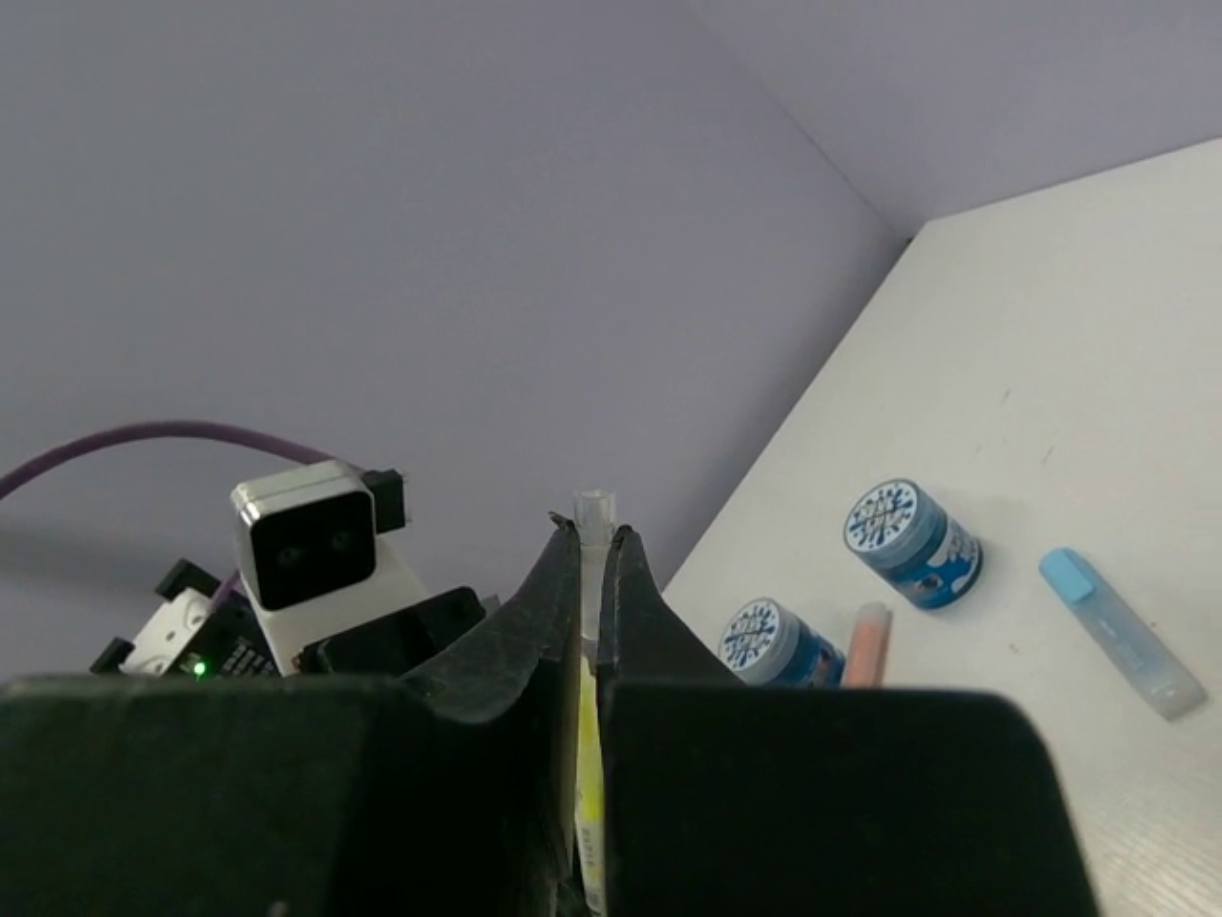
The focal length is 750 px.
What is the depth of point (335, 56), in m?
0.718
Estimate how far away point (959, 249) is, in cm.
80.4
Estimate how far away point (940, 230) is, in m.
0.869
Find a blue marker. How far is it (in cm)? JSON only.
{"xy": [1131, 644], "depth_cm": 38.1}
